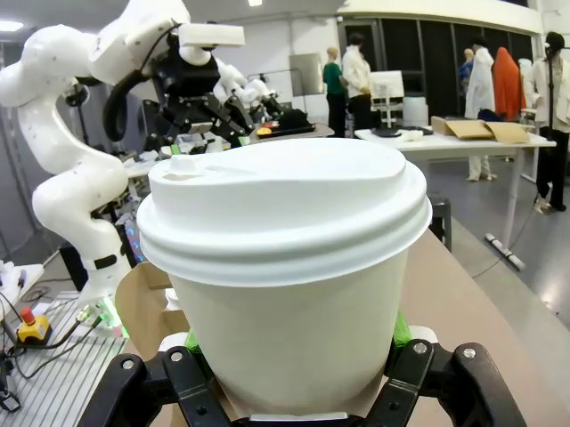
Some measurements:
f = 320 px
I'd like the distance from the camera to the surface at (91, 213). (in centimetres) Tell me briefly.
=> The depth of the surface at (91, 213) is 64.6 centimetres.
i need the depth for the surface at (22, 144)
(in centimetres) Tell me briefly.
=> In this image, the depth of the surface at (22, 144) is roughly 263.2 centimetres.
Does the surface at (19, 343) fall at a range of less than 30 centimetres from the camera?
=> no
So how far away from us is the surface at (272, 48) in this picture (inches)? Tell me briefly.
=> In this image, the depth of the surface at (272, 48) is roughly 222.5 inches.
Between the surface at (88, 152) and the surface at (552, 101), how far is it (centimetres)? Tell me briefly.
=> The Euclidean distance from the surface at (552, 101) to the surface at (88, 152) measures 314.1 centimetres.
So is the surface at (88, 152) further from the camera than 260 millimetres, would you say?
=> yes
